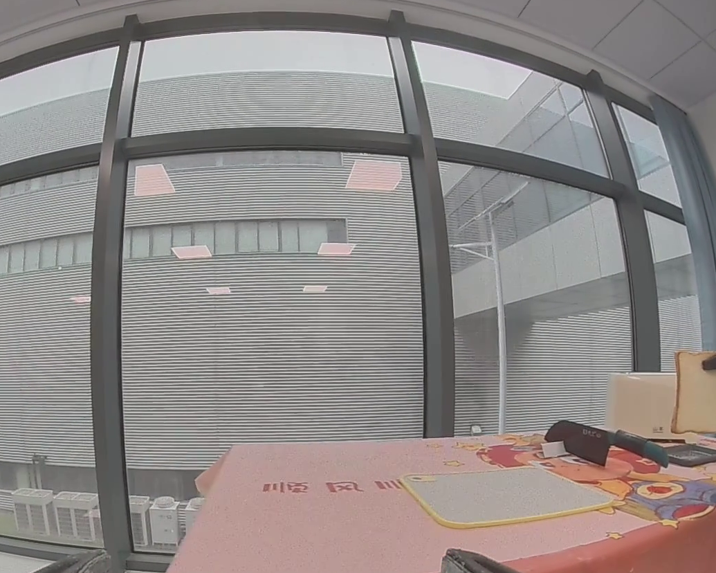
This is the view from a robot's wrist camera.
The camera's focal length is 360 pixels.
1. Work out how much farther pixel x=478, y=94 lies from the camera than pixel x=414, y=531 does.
~1.78 m
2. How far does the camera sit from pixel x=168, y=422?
~1.36 m
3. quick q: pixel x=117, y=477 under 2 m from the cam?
yes
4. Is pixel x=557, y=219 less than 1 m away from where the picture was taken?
no
